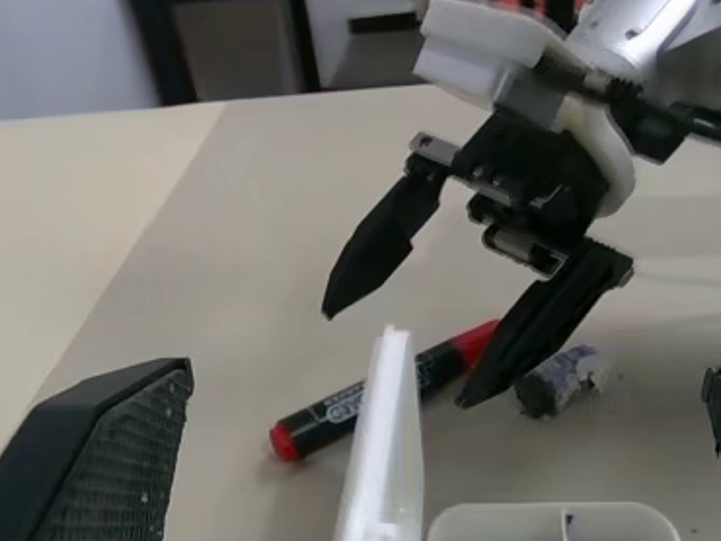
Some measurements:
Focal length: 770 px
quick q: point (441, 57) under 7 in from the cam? No
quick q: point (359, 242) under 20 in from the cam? Yes
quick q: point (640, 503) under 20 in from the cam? Yes
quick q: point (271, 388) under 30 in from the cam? Yes
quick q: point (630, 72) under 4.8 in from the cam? No
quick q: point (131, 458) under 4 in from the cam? Yes
